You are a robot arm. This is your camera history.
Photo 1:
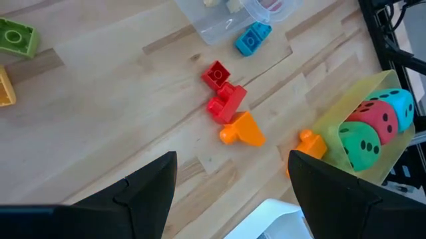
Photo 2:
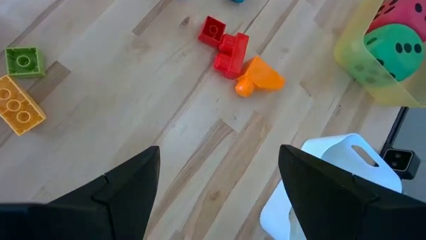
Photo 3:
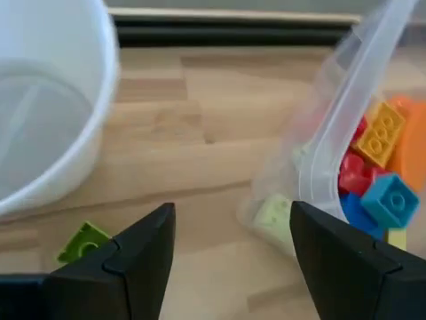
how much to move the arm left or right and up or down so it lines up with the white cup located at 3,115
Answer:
Lining the jaws up with the white cup located at 3,115 requires a translation of 169mm left and 14mm up.
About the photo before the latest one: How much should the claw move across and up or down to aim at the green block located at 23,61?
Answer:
In the plane perpendicular to the gripper's axis, the tool must move to align with the green block located at 23,61 by 220mm left and 22mm up.
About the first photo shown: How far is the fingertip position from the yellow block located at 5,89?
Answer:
The yellow block located at 5,89 sits 259mm from the gripper's fingertips.
